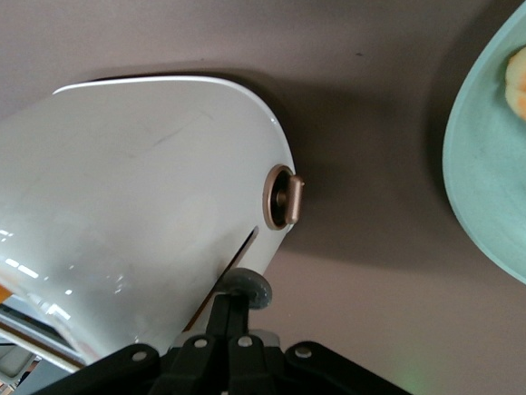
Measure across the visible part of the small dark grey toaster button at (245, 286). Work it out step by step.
Physical size: about 2.3 cm
Endpoints: (225, 276), (271, 300)
Size in the image = sqrt((271 - 225)^2 + (300 - 276)^2) = 52 px
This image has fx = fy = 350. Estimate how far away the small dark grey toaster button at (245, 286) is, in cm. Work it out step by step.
Distance from the camera = focal length * physical size / size in the image = 350 * 2.3 / 52 = 15.5 cm
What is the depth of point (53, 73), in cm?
30.3
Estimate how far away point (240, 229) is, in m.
0.179
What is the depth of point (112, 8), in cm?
23.5
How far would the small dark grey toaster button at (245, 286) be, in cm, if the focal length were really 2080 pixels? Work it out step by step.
Distance from the camera = focal length * physical size / size in the image = 2080 * 2.3 / 52 = 92.0 cm
